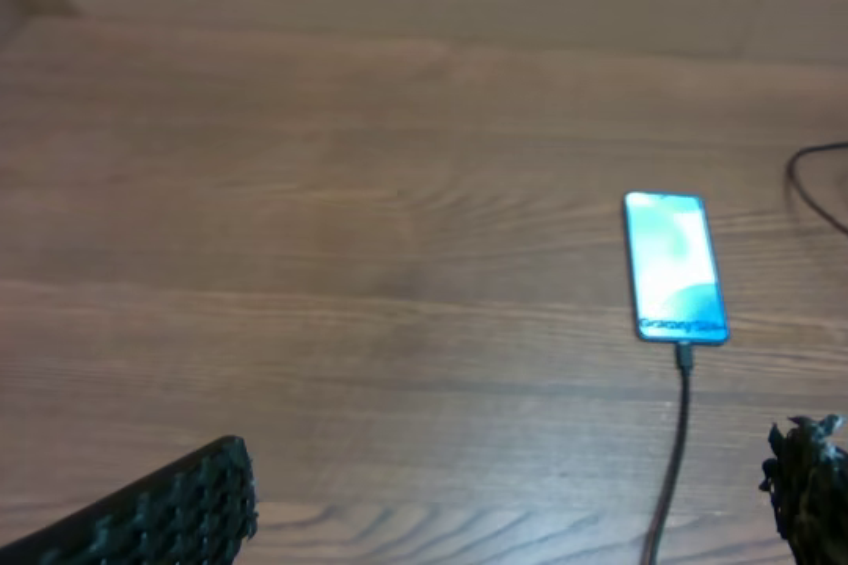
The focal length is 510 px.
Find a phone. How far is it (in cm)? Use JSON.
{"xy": [674, 269], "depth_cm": 45.1}
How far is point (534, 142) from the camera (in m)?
0.540
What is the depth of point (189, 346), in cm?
39.5
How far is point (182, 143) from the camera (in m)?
0.512
